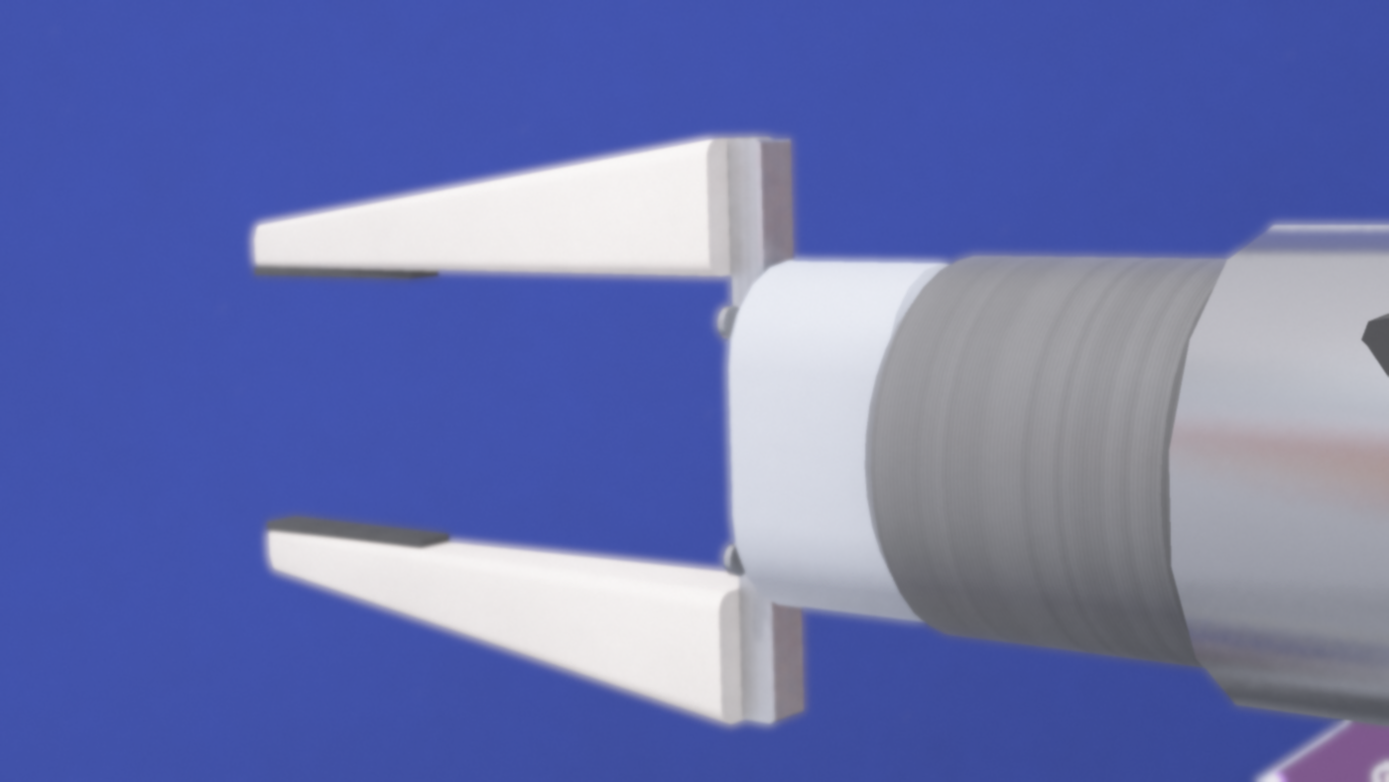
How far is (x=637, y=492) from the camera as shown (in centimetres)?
138.9

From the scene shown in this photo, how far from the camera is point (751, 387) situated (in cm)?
32.3

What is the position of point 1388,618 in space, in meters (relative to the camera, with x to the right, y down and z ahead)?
(0.077, 0.025, 0.257)

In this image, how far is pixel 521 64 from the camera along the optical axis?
145.6 cm

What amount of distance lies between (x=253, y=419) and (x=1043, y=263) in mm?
1142

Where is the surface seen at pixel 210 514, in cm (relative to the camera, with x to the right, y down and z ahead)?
(-29.0, 7.4, 138.8)

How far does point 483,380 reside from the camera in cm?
140.7

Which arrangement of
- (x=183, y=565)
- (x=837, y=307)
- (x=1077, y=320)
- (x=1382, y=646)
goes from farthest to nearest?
(x=183, y=565), (x=837, y=307), (x=1077, y=320), (x=1382, y=646)

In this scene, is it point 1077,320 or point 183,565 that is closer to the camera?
point 1077,320

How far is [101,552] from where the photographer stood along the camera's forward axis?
4.539 ft

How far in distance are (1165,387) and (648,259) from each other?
9.3 cm

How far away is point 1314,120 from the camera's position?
1442 millimetres

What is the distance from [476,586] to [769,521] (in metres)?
0.068

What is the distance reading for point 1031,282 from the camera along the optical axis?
29.9cm

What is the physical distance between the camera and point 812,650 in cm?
136.5

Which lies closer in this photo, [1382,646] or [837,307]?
[1382,646]

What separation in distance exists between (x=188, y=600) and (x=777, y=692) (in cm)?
108.4

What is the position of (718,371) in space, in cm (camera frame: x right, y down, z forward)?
(1.5, -1.2, 140.7)

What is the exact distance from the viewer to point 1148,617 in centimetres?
28.3

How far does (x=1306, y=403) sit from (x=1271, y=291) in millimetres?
17

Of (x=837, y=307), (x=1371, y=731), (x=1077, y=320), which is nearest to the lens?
(x=1077, y=320)

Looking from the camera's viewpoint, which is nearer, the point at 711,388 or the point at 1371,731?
the point at 1371,731
